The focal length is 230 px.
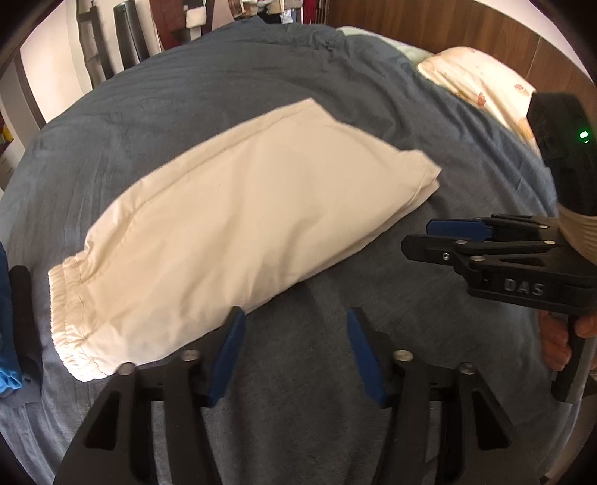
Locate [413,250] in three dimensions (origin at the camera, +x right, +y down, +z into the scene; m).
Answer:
(0.083, -0.003, 0.145)

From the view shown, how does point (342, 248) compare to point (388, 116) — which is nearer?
point (342, 248)

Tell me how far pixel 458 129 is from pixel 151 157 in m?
0.513

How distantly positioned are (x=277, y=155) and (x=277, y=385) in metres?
0.213

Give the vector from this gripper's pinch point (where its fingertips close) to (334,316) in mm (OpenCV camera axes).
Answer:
(29, 10, 27)

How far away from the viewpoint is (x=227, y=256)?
169 mm

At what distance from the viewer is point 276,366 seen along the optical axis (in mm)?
139

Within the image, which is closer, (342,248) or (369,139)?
(342,248)

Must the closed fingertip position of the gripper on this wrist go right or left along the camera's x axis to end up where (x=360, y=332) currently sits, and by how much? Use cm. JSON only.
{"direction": "right", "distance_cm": 3.0}

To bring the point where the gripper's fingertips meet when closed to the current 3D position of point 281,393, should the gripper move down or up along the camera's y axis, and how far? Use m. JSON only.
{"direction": "down", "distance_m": 0.055}

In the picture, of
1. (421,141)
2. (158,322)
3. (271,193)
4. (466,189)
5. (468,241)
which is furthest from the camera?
(421,141)

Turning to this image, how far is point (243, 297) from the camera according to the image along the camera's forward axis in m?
0.154

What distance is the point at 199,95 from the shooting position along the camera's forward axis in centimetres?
33.9

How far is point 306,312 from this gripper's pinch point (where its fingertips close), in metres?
0.031

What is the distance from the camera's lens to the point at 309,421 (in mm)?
122

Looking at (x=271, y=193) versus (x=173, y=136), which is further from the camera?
(x=173, y=136)

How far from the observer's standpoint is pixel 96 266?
166mm

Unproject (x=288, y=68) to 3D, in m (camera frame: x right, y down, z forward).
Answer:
(-0.013, -0.422, 0.400)

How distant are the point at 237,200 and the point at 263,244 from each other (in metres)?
0.052

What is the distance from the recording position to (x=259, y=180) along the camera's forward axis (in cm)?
20.9

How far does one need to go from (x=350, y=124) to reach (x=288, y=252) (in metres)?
0.231

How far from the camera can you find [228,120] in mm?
283

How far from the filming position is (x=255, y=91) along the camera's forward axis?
0.335m

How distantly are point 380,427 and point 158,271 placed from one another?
0.667ft

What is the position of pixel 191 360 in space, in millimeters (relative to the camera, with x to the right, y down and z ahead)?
(-37, 39, 72)

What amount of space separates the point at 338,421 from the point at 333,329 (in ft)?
0.216

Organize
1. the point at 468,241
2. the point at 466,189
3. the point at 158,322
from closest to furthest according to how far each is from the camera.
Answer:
the point at 468,241
the point at 158,322
the point at 466,189
